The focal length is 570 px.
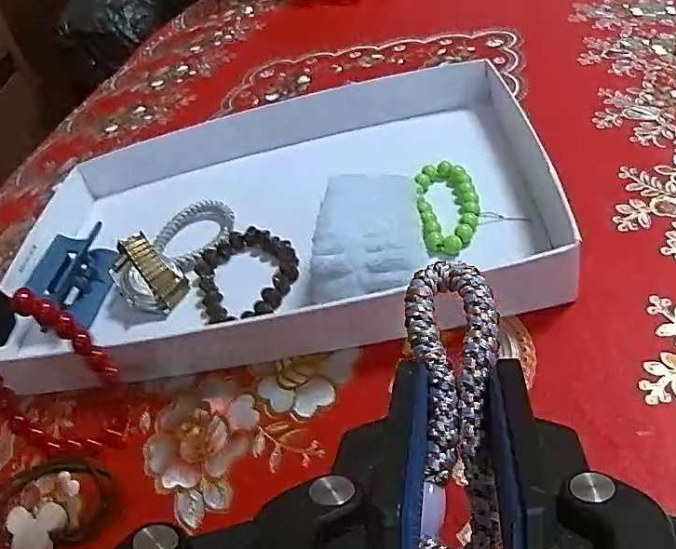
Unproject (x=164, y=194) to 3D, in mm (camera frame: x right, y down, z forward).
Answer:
(-132, -57, 417)

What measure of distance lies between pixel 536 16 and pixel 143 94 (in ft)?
1.459

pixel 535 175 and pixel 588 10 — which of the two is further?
pixel 588 10

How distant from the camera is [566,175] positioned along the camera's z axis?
306mm

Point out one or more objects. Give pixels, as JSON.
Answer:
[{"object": "braided blue-grey cord bracelet", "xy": [451, 317]}, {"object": "flower hair tie", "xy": [55, 508]}, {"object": "green bead bracelet", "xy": [444, 210]}, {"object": "red beads", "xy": [69, 345]}]

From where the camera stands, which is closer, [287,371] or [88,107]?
[287,371]

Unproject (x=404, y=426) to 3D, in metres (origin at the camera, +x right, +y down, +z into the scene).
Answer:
(0.011, 0.026, 0.097)

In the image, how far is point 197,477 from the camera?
0.754ft

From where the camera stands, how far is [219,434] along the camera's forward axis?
0.244 meters

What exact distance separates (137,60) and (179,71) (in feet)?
0.521

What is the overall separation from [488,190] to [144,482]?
0.769 feet

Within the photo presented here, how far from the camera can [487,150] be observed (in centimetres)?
34.1

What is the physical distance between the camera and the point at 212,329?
0.808 ft

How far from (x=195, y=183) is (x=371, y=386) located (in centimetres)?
23.9

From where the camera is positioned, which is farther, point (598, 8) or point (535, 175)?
point (598, 8)

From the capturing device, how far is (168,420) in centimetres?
25.9

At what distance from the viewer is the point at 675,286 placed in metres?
0.226

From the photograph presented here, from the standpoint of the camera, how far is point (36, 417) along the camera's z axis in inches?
11.23
